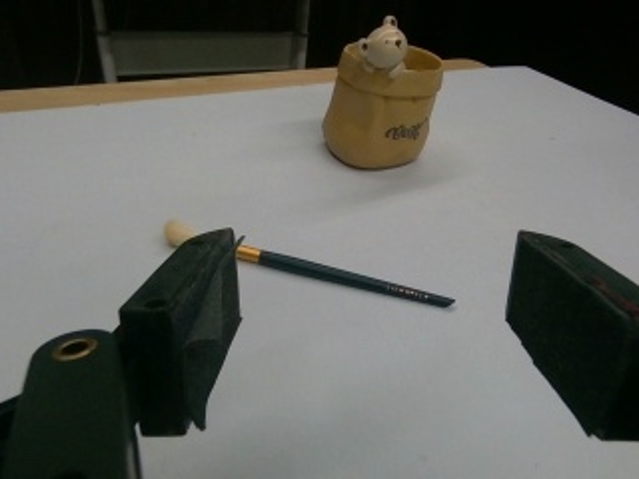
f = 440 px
distance camera to the surface at x=306, y=98: 44 cm
additional distance the surface at x=6, y=124 beyond the surface at x=228, y=384: 14 cm
distance between the surface at x=256, y=378 and the surface at x=442, y=408: 8 cm
the surface at x=442, y=408 vs the surface at x=418, y=172 nearer: the surface at x=442, y=408
front-most of the surface at x=62, y=224, the surface at x=256, y=378: the surface at x=256, y=378
